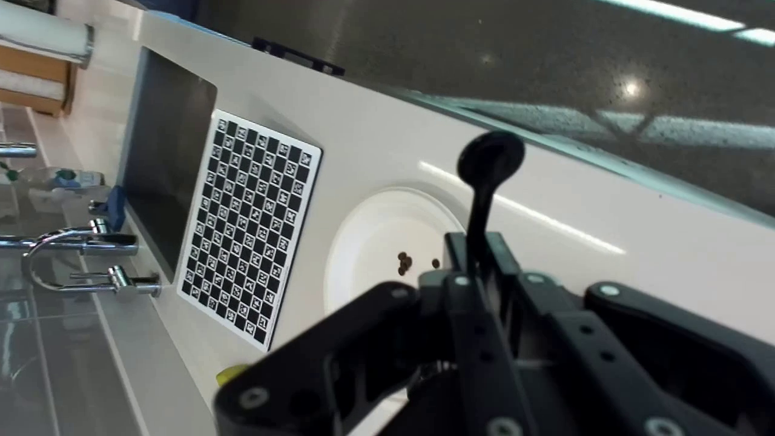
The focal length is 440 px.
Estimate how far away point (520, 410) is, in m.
0.072
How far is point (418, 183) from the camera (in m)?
0.447
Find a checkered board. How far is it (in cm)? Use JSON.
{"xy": [259, 164], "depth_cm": 62.5}
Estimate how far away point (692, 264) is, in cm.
27.9
